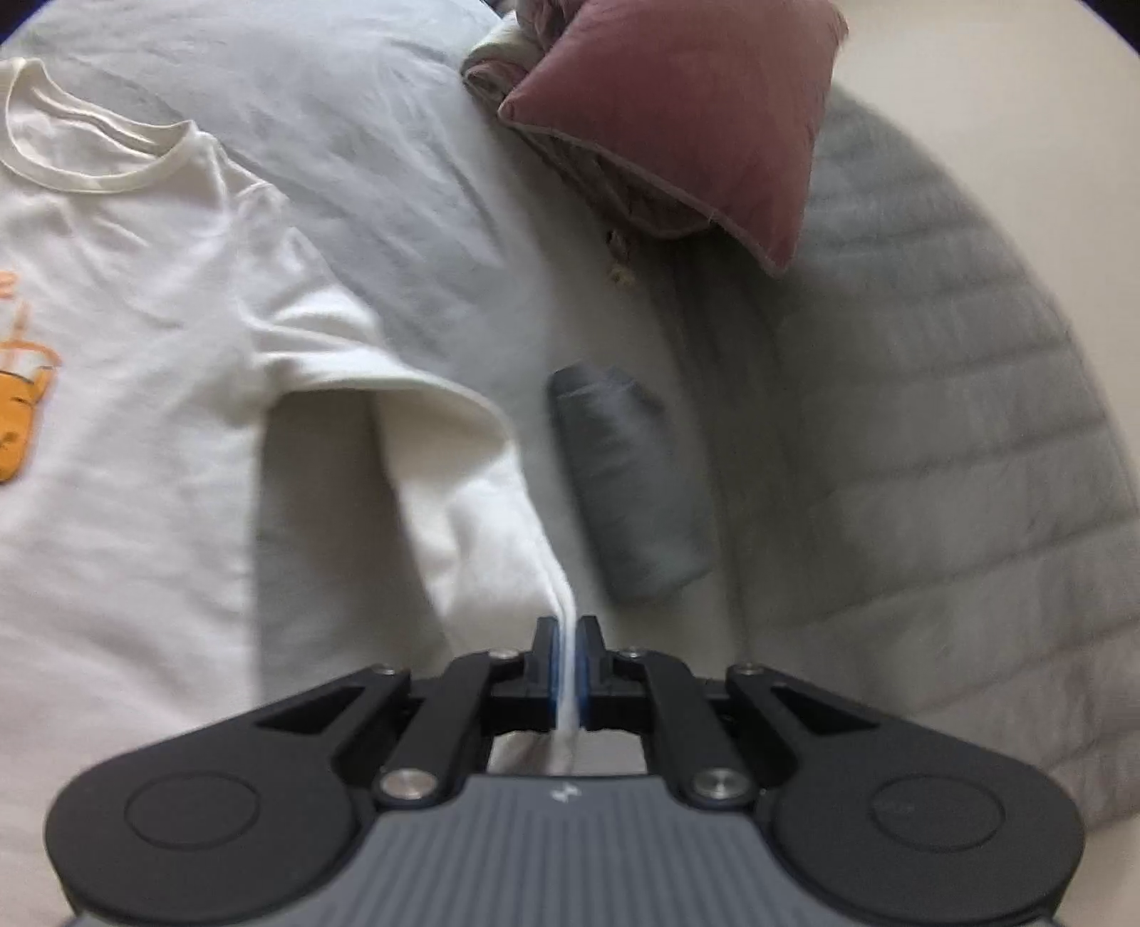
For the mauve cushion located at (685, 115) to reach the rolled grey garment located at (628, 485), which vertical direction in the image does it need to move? down
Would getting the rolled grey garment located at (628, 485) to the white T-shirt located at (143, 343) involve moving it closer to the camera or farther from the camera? closer
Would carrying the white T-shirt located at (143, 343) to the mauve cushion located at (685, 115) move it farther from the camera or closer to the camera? farther
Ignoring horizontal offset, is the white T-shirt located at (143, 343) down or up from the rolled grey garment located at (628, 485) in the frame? up
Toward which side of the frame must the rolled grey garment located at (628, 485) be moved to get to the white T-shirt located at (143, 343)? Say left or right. left
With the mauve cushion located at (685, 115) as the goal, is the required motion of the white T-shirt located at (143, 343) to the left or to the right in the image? right
